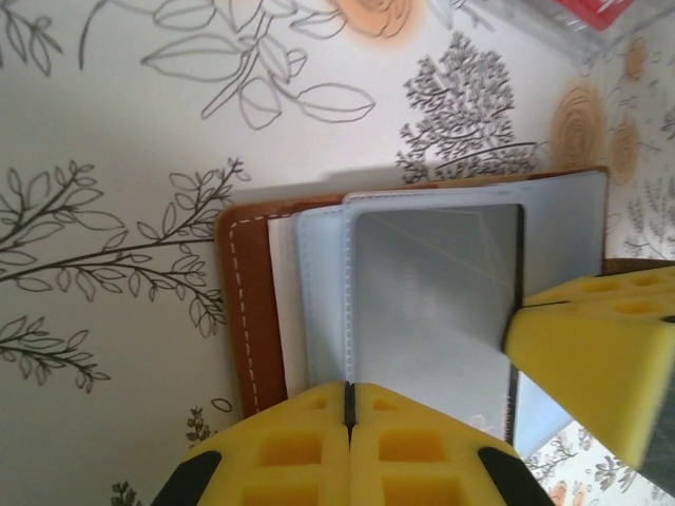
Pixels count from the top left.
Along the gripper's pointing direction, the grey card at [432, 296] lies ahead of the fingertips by 2.2 centimeters.
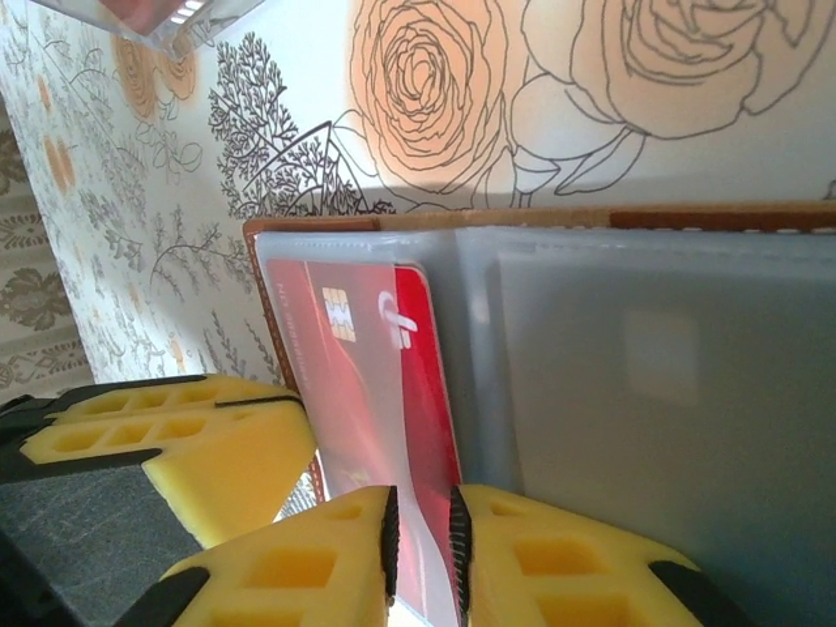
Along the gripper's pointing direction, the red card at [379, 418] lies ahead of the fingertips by 1.1 centimeters.
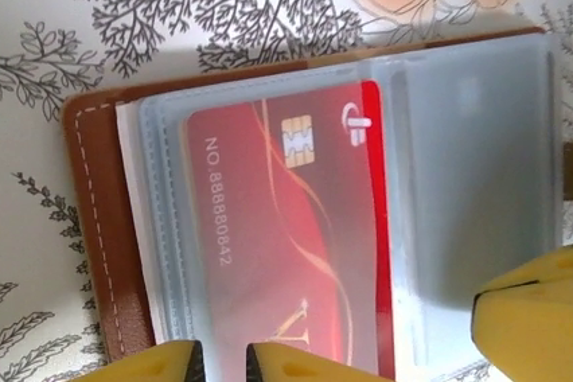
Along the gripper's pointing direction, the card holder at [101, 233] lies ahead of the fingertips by 2.0 centimeters.
